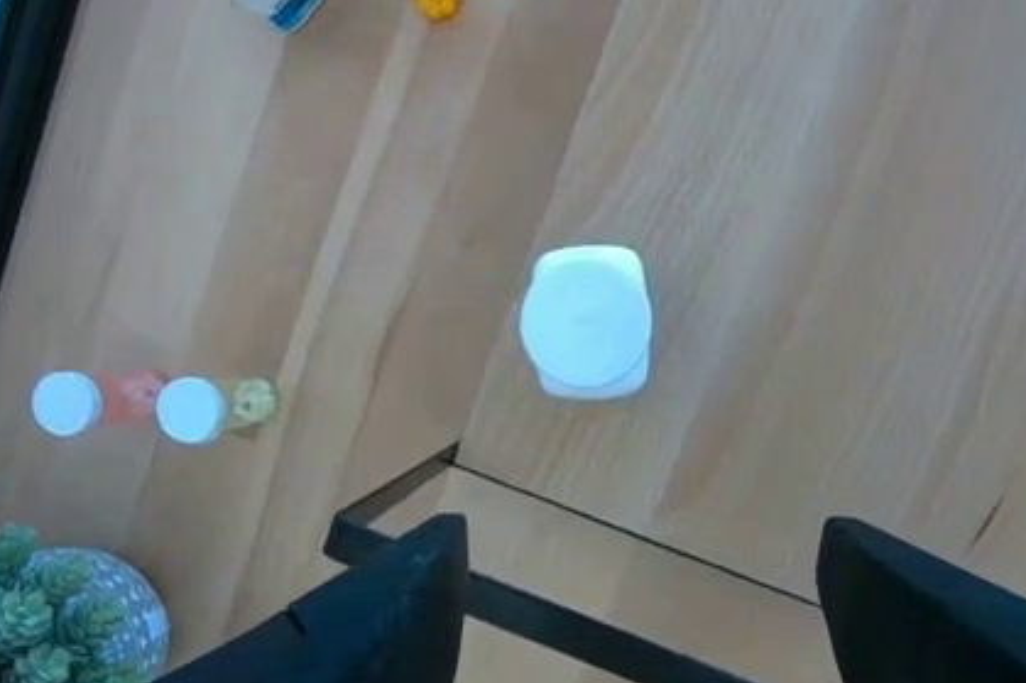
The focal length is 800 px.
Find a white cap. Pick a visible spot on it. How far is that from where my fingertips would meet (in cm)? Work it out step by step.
Where the fingertips would meet: at (643, 565), depth ≈ 11.0 cm
White cap: at (64, 397), depth ≈ 32.7 cm
Forward = object depth - fingertip depth = 32.7 - 11.0 = 21.7 cm
Right of the fingertips ≈ -22.1 cm
Down from the fingertips ≈ -3.1 cm
Total distance = sqrt(forward^2 + right^2 + down^2) = sqrt(21.7^2 + (-22.1)^2 + (-3.1)^2) = 31.1 cm
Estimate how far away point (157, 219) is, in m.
0.38
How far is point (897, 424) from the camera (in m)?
0.32
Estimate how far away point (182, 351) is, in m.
0.39
